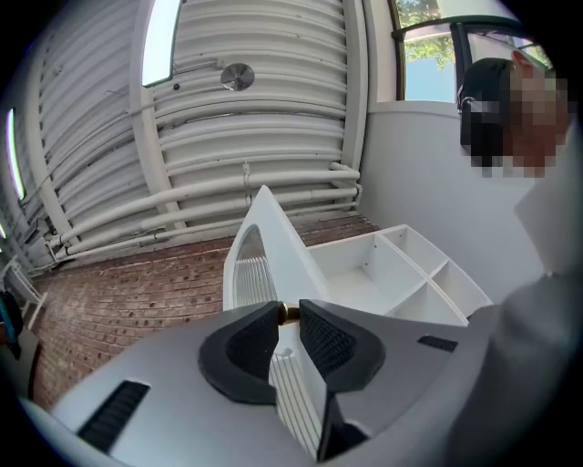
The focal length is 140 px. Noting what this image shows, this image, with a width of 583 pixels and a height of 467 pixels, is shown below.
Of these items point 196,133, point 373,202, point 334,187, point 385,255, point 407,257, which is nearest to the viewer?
point 407,257

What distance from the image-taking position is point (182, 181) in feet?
3.467

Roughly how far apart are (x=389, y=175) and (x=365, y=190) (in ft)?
1.039

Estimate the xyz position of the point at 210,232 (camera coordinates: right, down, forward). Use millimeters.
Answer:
(-648, -15, 1041)

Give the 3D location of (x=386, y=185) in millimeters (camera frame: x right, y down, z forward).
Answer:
(880, -439, 1054)

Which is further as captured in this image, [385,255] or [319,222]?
[319,222]

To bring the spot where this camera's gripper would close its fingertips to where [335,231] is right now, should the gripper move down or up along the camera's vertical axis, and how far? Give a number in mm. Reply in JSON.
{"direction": "up", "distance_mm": 78}

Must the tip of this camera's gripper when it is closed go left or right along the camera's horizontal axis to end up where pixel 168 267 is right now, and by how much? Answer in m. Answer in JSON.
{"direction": "left", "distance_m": 0.890}

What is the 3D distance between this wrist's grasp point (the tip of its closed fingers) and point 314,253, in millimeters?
449

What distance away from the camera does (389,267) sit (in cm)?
55.6

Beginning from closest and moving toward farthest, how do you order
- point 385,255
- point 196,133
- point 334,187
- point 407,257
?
point 407,257, point 385,255, point 196,133, point 334,187

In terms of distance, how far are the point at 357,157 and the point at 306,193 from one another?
0.732 metres

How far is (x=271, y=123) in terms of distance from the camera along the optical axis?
1.013 meters

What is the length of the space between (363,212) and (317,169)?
690mm

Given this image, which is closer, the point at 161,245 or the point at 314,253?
the point at 314,253

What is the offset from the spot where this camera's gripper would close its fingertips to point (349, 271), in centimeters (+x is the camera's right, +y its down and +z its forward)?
(32.7, 15.6, 60.8)

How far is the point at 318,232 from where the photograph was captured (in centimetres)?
116.8

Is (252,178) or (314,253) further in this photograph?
(252,178)

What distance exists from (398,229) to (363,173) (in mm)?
885

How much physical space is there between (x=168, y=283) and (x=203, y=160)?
3.372ft

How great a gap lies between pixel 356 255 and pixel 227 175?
1255mm

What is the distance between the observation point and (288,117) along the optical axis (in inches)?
40.97

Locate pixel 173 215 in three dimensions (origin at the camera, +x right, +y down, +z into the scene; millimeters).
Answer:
(-863, -136, 839)

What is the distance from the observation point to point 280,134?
1102mm

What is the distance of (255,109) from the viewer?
92.3 cm

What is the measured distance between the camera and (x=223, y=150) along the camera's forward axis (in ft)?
3.429

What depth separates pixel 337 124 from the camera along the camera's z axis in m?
1.184
